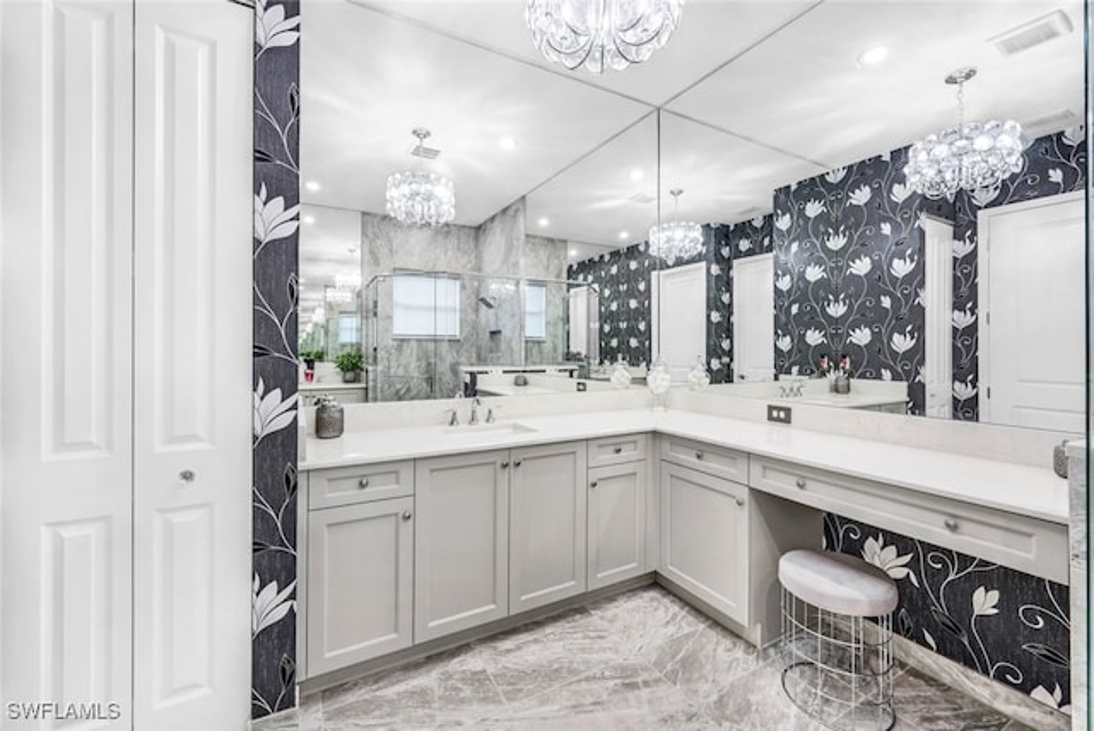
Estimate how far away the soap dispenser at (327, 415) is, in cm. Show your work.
Edges: (329, 397), (329, 439)
True span ≈ 18.5 cm
Span in pixels = 439 − 397 = 42 px
Focal length ≈ 460 px
Distance from the camera = focal length × true span ÷ span in pixels = 460 × 18.5 ÷ 42 = 202.6 cm
